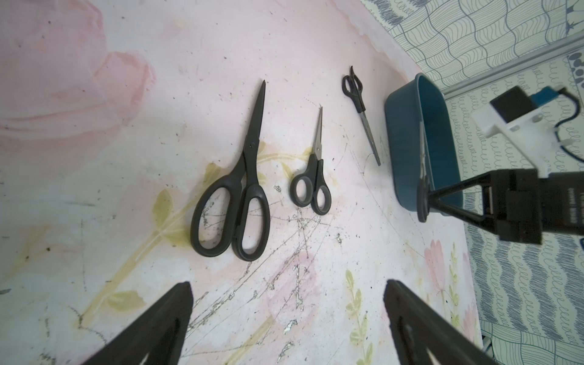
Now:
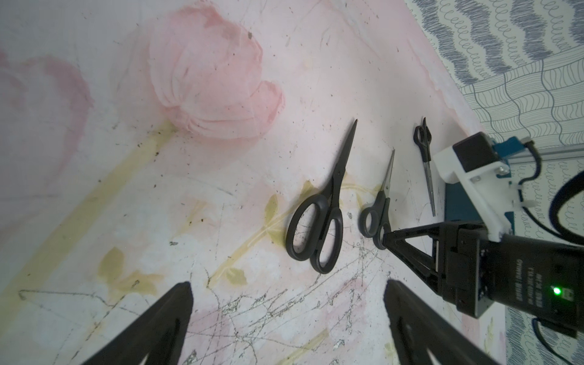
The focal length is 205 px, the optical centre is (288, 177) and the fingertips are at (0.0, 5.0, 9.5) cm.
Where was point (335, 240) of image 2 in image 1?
[263, 220]
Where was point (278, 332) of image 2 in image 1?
[206, 342]
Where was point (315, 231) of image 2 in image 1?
[230, 217]
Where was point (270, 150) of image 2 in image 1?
[144, 138]
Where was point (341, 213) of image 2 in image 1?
[263, 189]
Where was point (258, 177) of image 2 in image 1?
[133, 175]
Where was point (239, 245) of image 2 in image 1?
[121, 262]
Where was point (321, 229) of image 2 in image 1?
[236, 213]
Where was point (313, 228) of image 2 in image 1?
[228, 215]
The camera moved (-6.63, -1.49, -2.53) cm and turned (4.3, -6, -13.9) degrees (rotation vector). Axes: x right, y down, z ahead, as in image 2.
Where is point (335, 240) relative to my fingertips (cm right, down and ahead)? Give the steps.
Same point in image 1: (263, 220)
Lens distortion: small
Without the rotation = (263, 220) rotated by (-4.3, 6, 13.9) degrees = (273, 231)
Parallax in x = 273 - 335 = -62 px
Pixels from centre = 273 - 288 = -15 px
Depth = (focal length * move right - pixels from centre * move ahead) / parallax = (205 * (-6.63) - (-15) * (-2.53)) / (-62) = (-1359.15 - 37.95) / (-62) = -1397.1 / (-62) = 22.5 cm
Right of the camera: about 5.2 cm
Down from the camera: about 6.5 cm
Offset = (right, down, depth) - fingertips = (5.2, 6.5, 22.5) - (0.0, 5.0, 9.5) = (5.2, 1.5, 13.0) cm
Would closing now pinch that exact spot? no
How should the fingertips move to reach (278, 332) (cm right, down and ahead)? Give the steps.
Same point in image 1: (206, 342)
Lens distortion: small
Without the rotation = (206, 342) rotated by (-4.3, 6, 13.9) degrees = (187, 337)
Parallax in x = 187 - 278 = -91 px
Pixels from centre = 187 - 288 = -101 px
Depth = (focal length * move right - pixels from centre * move ahead) / parallax = (205 * (-6.63) - (-101) * (-2.53)) / (-91) = (-1359.15 - 255.53) / (-91) = -1614.68 / (-91) = 17.7 cm
Right of the camera: about -0.8 cm
Down from the camera: about 12.5 cm
Offset = (right, down, depth) - fingertips = (-0.8, 12.5, 17.7) - (0.0, 5.0, 9.5) = (-0.8, 7.5, 8.2) cm
Would closing now pinch that exact spot? no
